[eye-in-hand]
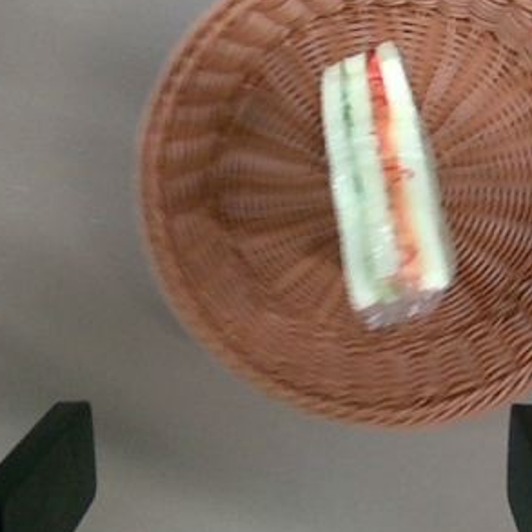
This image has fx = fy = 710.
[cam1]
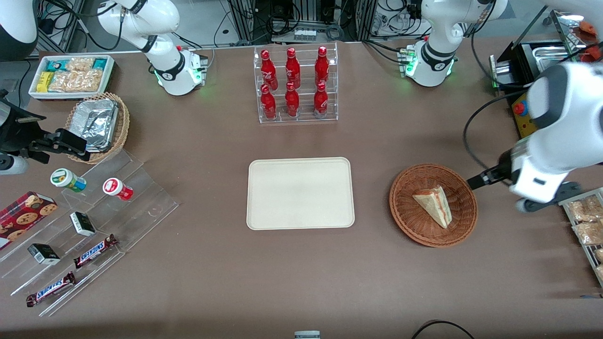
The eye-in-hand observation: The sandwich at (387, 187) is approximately 0.054 meters in width.
